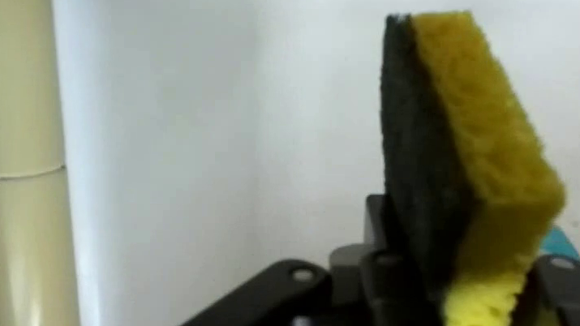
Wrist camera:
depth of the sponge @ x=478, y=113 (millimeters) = 102
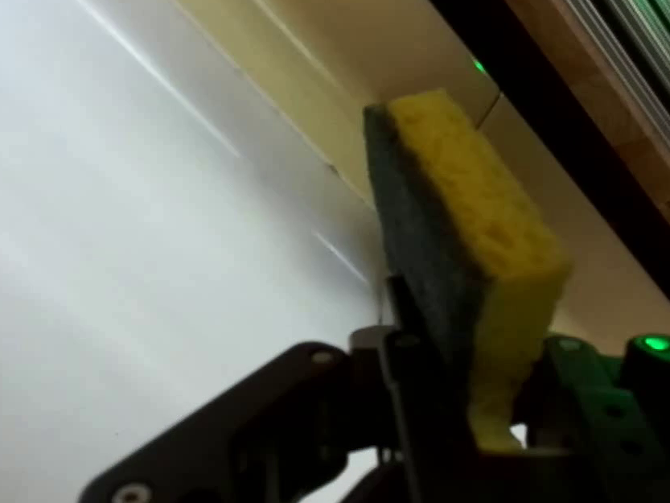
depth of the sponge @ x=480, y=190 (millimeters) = 107
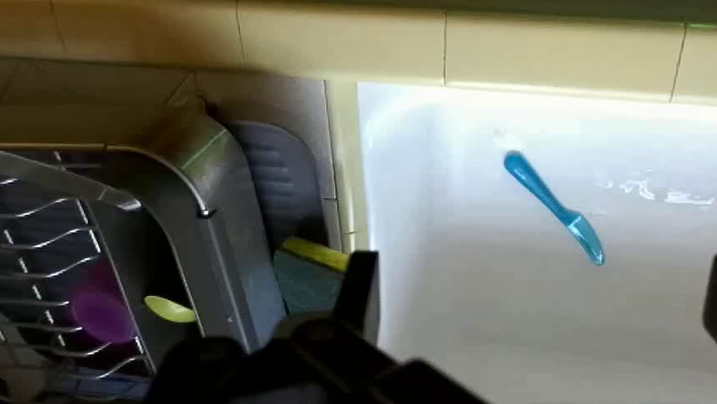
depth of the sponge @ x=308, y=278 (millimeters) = 480
